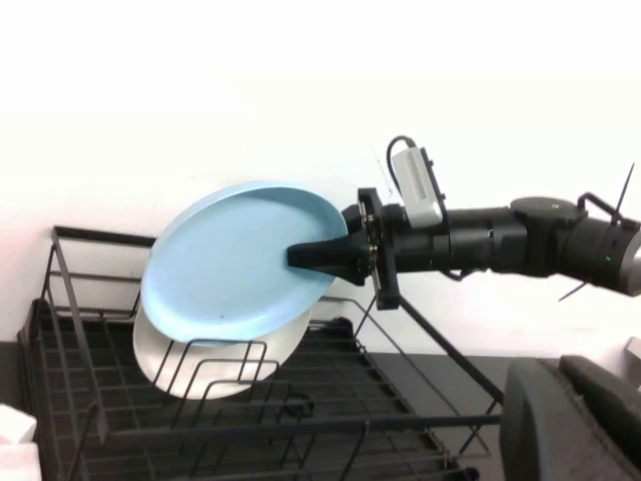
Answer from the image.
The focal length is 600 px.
Q: What's the depth of the blue plate located at (x=235, y=263) in this frame, in inches? Roughly is fine.
A: 22 inches
Q: Depth comparison between the white plate located at (x=171, y=364) and the spot at (x=438, y=133): which is farther?
A: the spot at (x=438, y=133)
Q: So which is further, the spot at (x=16, y=295) or the spot at (x=180, y=274)?
A: the spot at (x=16, y=295)
Q: How far is the spot at (x=495, y=215) from where the picture was taken, in inches? Roughly is fine.
A: 22 inches
Q: what depth is the spot at (x=294, y=34) at
Give it in inches. Roughly is fine.
A: 25 inches
Q: In this picture, how far from the camera is the spot at (x=307, y=29), in inches? Roughly is fine.
A: 25 inches
Q: distance camera the spot at (x=133, y=424)
Give it in inches. Roughly is fine.
A: 22 inches
Q: Q: distance between the white plate located at (x=171, y=364) and the blue plate located at (x=235, y=263), in inches? Roughly is fine.
A: 5 inches
